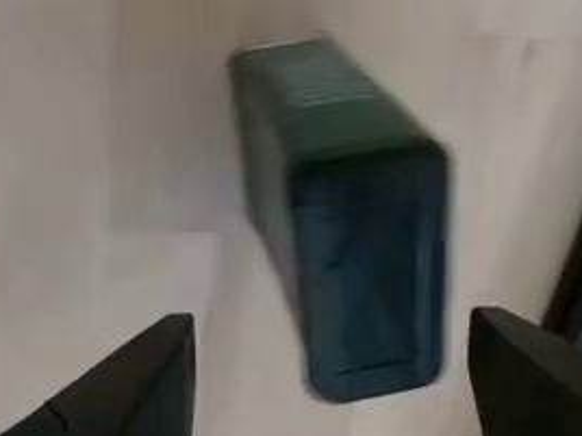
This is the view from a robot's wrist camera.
In this image, which is closer: the black box @ (350, 226) or the point at (226, 417)? Tell me briefly. -> The black box @ (350, 226).
How far back from the lens is the point at (27, 137)? Tell me briefly. -> Its depth is about 0.192 m.
Is it the point at (344, 330) or the point at (517, 57) that's farther from the camera? Tell me briefly. -> The more distant is the point at (517, 57).
Depth check: is the point at (329, 11) in front of the point at (296, 215) from the camera's point of view? -> nope
